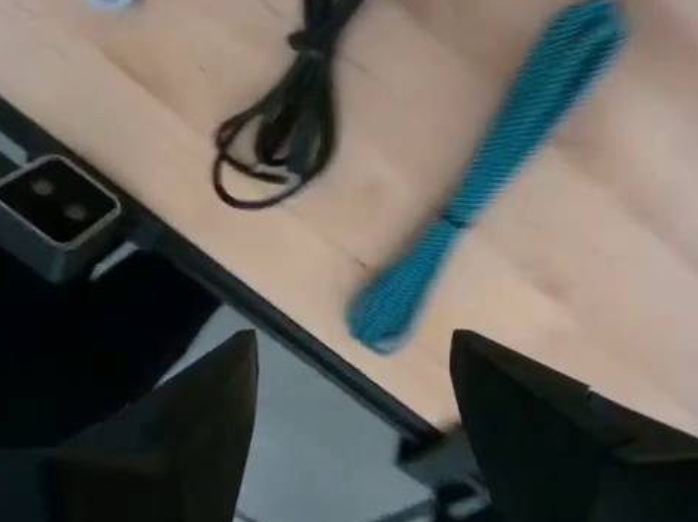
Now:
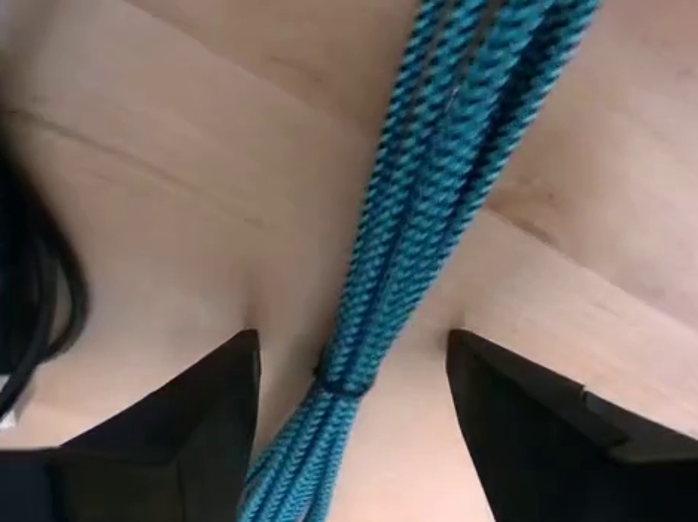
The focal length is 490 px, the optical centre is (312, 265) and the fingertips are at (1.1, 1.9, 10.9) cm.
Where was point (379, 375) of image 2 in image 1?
[480, 222]
